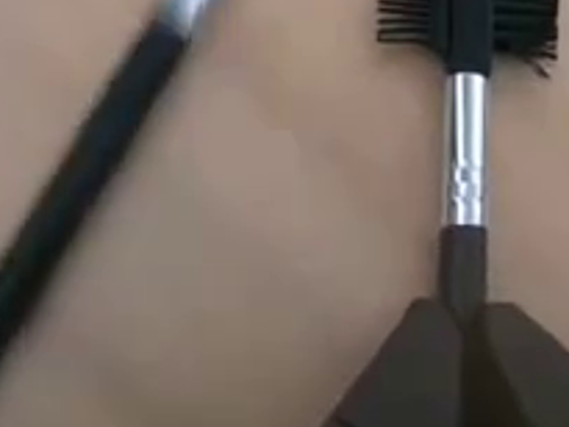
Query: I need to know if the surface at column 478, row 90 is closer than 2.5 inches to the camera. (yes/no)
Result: no
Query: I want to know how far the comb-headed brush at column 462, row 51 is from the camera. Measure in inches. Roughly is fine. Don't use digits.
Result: four inches
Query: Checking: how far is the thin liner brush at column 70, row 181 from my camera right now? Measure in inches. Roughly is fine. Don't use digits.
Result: four inches
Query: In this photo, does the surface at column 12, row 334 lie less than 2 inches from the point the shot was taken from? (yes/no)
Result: no
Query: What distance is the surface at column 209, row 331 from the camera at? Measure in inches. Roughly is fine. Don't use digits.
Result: four inches
